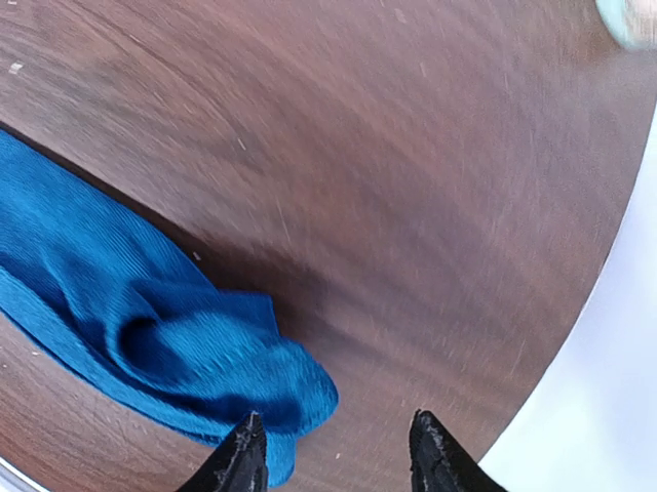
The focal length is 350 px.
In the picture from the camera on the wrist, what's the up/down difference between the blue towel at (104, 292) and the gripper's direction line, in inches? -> 0.6 up
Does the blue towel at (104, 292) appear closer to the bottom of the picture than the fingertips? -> no
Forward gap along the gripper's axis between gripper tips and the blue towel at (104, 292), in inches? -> 1.9
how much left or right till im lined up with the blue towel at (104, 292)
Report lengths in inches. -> 4.0 left
